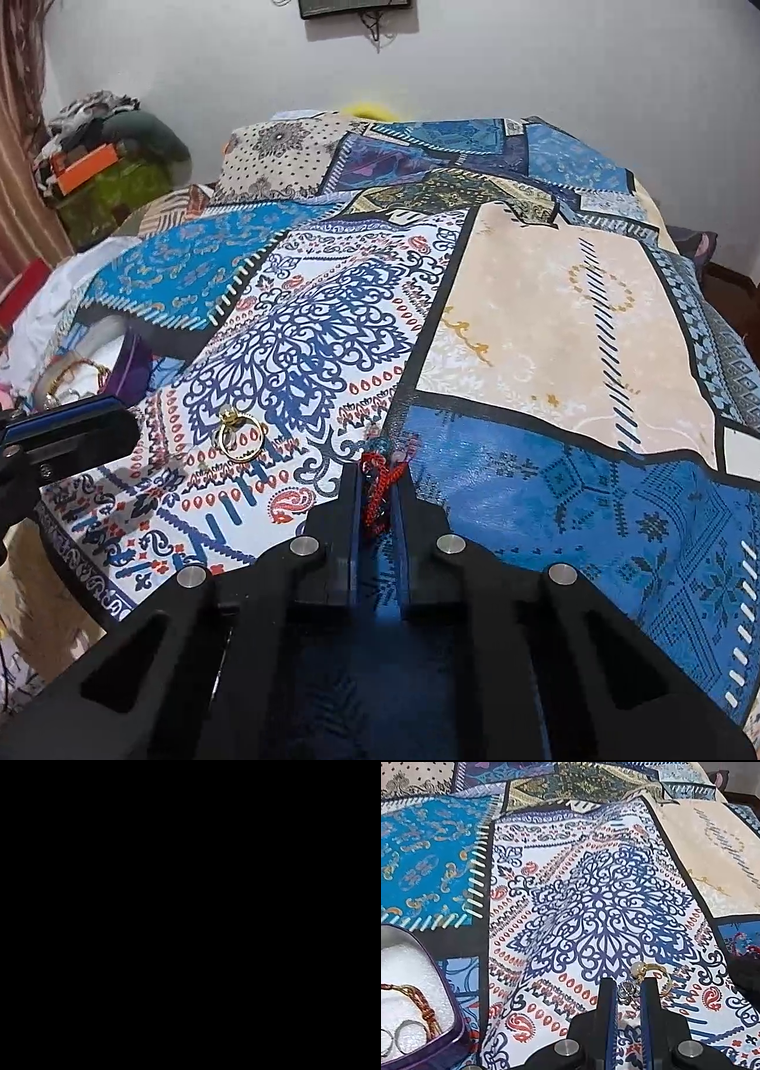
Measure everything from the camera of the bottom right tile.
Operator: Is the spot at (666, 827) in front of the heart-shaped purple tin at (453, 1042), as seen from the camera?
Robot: No
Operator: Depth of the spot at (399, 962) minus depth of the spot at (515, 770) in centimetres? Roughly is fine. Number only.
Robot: -39
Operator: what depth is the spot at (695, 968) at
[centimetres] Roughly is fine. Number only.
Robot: 18
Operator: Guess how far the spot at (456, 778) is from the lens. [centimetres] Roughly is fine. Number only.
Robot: 51
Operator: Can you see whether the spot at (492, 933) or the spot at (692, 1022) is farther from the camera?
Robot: spot at (492, 933)
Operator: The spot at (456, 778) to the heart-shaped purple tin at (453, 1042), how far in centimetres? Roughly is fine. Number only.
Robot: 50
